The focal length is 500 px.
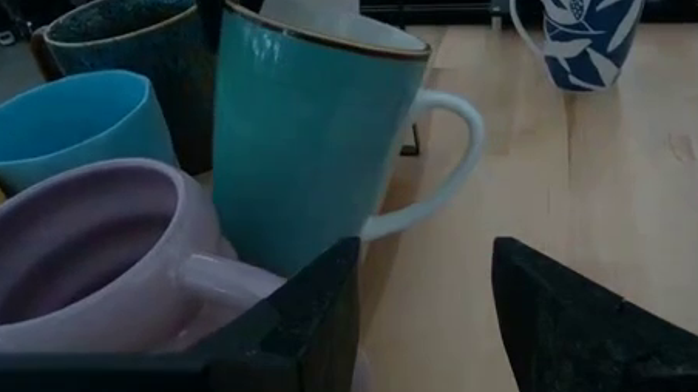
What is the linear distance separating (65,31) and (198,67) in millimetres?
81

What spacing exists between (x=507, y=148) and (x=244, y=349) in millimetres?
372

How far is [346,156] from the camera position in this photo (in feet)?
0.660

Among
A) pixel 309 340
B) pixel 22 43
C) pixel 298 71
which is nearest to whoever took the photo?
pixel 309 340

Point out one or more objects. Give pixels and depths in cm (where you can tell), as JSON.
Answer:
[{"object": "teal mug", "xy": [317, 111], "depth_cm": 18.8}, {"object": "dark mug", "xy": [124, 27]}]

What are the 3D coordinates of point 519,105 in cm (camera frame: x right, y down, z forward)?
(15.8, -8.3, 44.8)

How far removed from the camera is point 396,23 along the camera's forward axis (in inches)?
24.66

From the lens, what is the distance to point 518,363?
9.1cm

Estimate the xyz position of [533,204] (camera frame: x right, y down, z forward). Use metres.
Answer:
(0.132, 0.006, 0.349)

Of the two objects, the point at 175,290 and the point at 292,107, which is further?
the point at 292,107

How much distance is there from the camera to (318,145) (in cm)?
19.6

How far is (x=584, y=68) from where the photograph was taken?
425 millimetres

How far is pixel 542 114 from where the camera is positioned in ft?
1.408

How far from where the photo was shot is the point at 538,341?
0.265 feet

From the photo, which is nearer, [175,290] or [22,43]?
[175,290]

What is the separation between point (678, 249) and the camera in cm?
29.7

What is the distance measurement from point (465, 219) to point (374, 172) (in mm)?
154

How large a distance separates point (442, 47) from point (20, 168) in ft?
1.469
